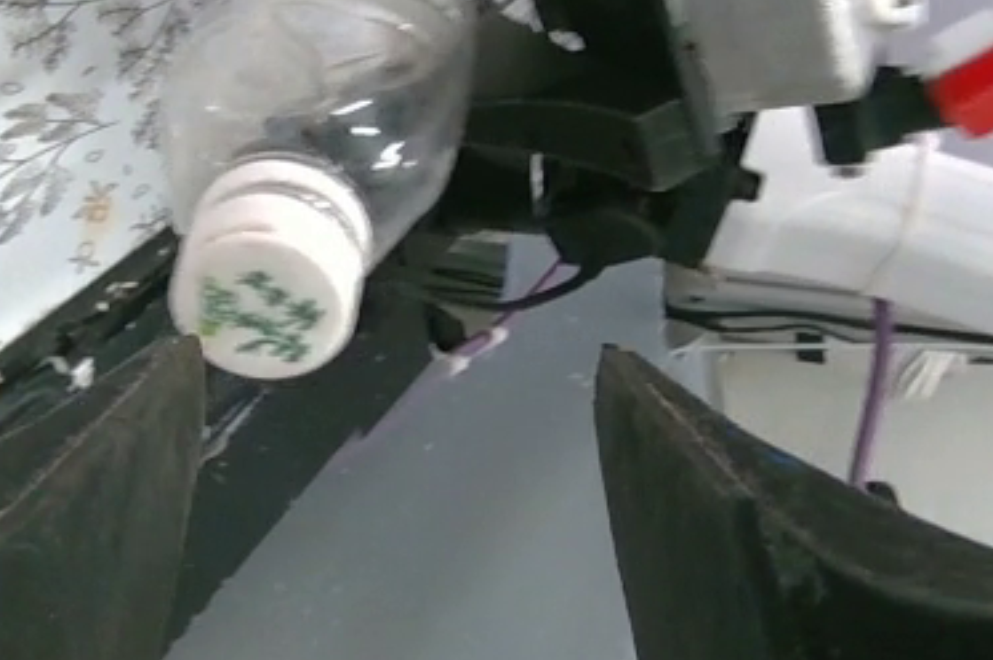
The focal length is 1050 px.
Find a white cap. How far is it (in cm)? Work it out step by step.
Location: (272, 262)
Endpoints: (247, 377), (295, 162)
Span in pixels = sqrt((295 - 247)^2 + (377 - 162)^2) = 220 px
Physical span: about 3.7 cm
Distance = focal length * physical span / span in pixels = 1050 * 3.7 / 220 = 17.7 cm
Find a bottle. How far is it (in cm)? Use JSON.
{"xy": [318, 81], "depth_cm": 19.7}
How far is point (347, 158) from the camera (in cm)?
19.6
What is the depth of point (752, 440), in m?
0.106
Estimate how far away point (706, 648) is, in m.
0.096
